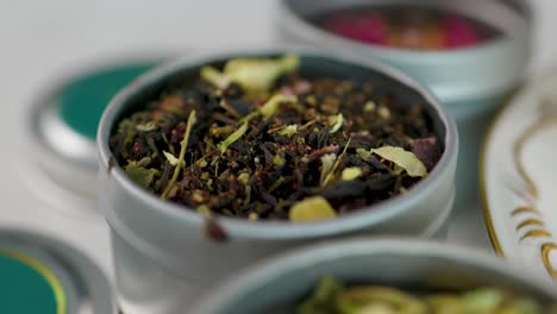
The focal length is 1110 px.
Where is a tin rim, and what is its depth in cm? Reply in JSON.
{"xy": [279, 228], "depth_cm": 17.3}
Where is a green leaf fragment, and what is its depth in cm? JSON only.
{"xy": [251, 73], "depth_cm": 22.6}
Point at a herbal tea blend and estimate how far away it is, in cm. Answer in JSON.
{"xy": [276, 143], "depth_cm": 19.6}
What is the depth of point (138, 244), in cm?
18.5
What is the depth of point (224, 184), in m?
0.189
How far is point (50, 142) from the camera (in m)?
0.268
